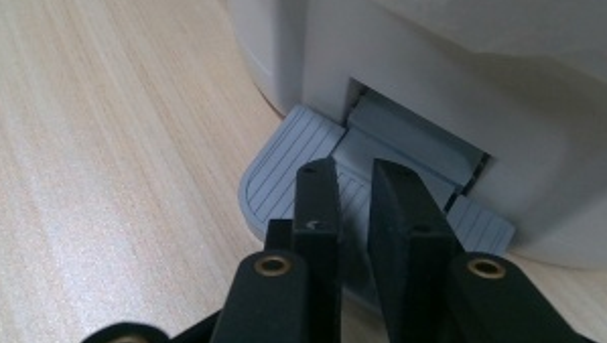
> Which object, the spot at (226, 203) or the spot at (419, 291), has more distance to the camera?
the spot at (226, 203)
> Out of the spot at (374, 15) and the spot at (122, 122), which is closer in?
the spot at (374, 15)
> Compute the depth of the spot at (33, 102) in camera coordinates.
14 cm
